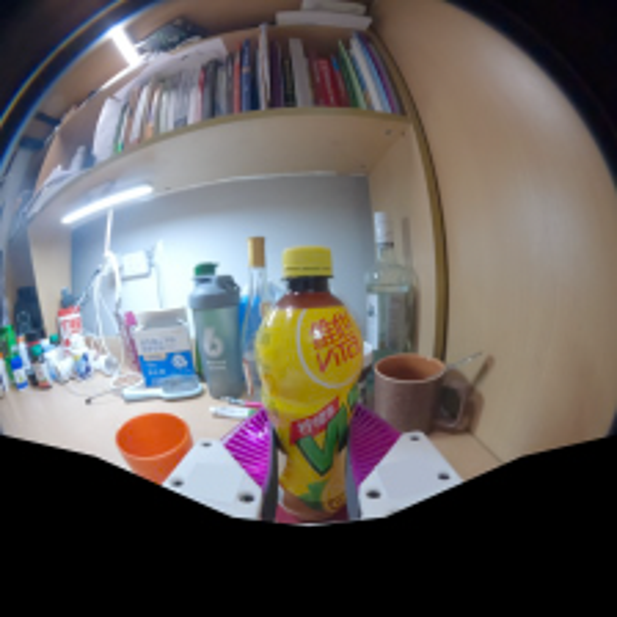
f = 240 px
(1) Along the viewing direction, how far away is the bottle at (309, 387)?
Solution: Looks like 9.4 cm.
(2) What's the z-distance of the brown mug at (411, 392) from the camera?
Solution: It's 24.9 cm away.
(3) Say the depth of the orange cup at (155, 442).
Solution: The camera is 17.0 cm from the orange cup at (155, 442).
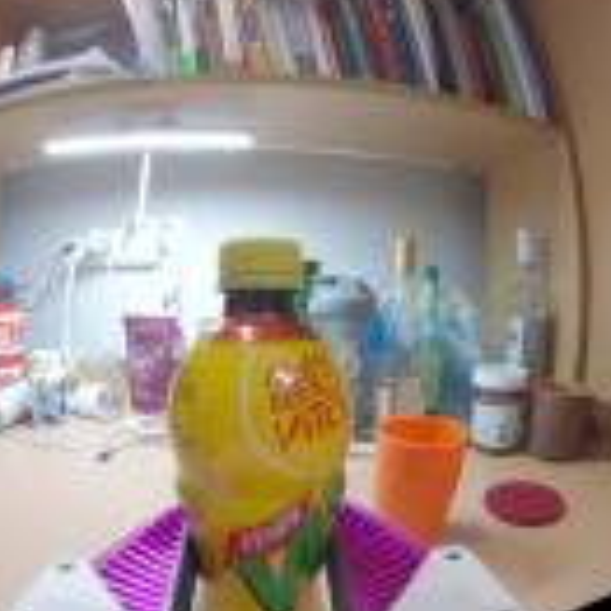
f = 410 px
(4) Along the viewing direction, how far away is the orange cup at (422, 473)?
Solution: Looks like 26.5 cm.
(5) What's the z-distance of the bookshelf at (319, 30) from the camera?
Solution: It's 49.4 cm away.
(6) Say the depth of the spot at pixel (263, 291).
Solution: The camera is 11.3 cm from the spot at pixel (263, 291).
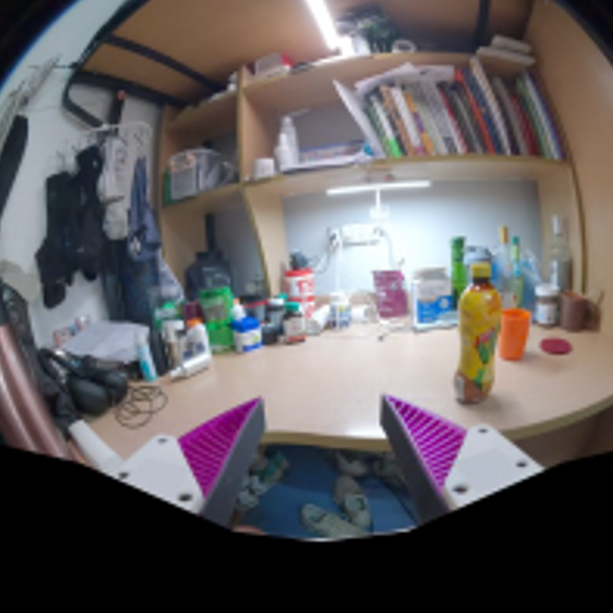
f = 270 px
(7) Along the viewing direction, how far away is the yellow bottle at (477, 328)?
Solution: Looks like 32.1 cm.
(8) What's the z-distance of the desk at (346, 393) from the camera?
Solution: It's 46.0 cm away.
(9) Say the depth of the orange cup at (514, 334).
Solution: The camera is 41.5 cm from the orange cup at (514, 334).
